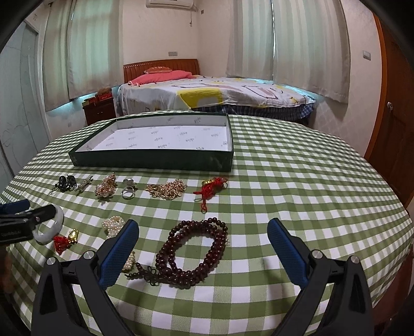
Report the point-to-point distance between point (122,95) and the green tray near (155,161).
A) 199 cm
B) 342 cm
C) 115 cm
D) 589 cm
A) 199 cm
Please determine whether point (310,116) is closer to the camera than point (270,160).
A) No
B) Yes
A) No
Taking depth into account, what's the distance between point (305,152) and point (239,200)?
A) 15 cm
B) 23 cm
B) 23 cm
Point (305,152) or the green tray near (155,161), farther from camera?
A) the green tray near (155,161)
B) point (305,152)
B) point (305,152)
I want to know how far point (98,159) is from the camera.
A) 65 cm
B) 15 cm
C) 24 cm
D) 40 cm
C) 24 cm
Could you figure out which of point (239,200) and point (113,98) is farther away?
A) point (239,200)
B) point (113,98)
B) point (113,98)
